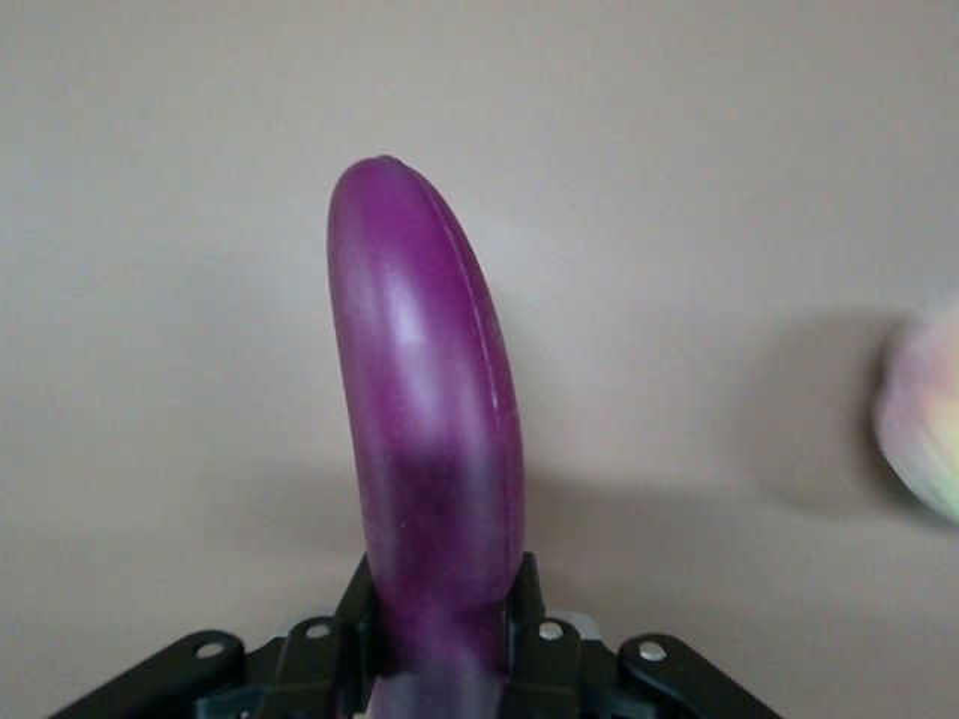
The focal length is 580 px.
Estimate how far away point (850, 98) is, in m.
0.23
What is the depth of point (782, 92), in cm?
22.6
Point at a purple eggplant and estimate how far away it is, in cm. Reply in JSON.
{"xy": [430, 400], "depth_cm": 11.0}
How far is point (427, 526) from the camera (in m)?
0.11
